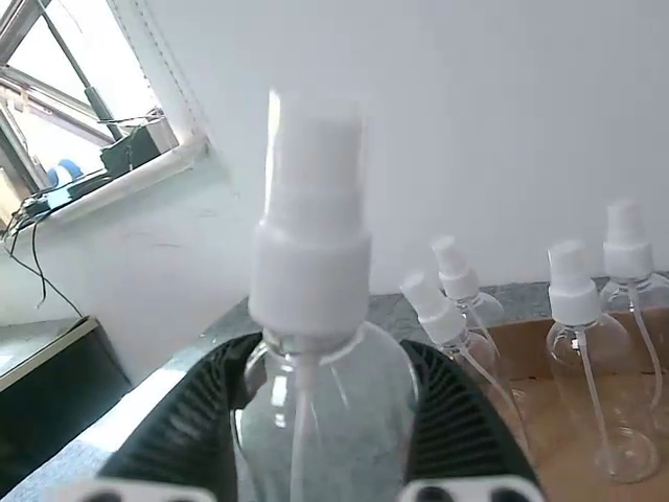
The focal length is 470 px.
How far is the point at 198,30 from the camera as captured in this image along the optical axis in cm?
64.4

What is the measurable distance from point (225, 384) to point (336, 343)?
0.026m

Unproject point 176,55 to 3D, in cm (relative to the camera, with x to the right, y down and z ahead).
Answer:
(-24.1, -28.2, 68.1)

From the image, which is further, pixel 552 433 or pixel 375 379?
pixel 552 433

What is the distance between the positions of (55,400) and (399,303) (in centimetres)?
105.9

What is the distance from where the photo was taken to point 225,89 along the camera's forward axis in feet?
2.191

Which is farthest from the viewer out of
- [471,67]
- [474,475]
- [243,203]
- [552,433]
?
[243,203]

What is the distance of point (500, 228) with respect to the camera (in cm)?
58.3

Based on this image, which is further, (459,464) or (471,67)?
(471,67)

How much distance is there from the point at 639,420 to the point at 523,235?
0.316m

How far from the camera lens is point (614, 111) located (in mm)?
464

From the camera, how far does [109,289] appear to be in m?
1.111

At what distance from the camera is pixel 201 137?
28.80 inches

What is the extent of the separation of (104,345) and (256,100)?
972 millimetres

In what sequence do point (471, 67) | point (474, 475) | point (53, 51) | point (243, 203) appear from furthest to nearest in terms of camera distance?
point (53, 51)
point (243, 203)
point (471, 67)
point (474, 475)

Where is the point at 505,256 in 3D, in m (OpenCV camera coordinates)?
(0.205, 0.006, 0.600)

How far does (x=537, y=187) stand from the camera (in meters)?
0.538

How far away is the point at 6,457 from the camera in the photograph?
115.2 cm

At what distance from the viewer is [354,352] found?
0.102m

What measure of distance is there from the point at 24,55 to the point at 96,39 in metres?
0.324

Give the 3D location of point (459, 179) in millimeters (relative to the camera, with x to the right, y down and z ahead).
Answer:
(139, -88, 568)

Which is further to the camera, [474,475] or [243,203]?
[243,203]

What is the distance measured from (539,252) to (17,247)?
128.5 cm
